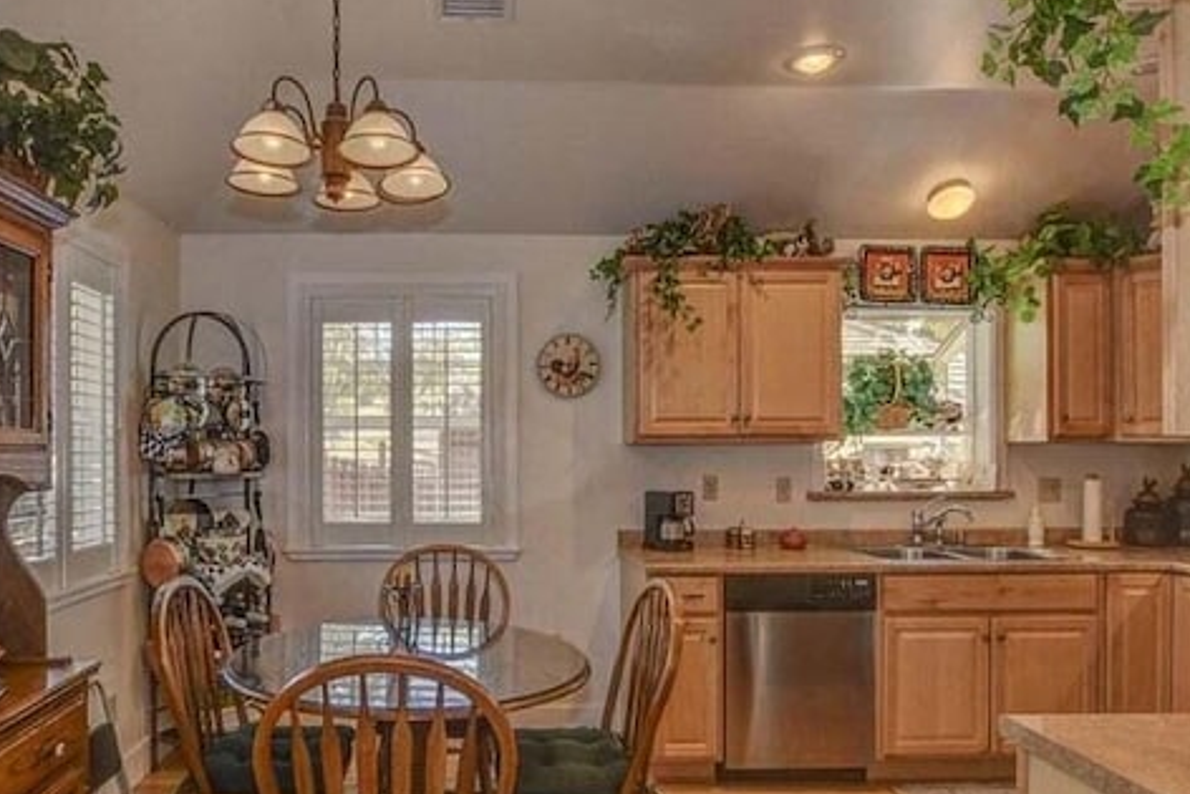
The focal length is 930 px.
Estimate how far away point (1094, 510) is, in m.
4.47
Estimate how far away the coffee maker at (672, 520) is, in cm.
435.2
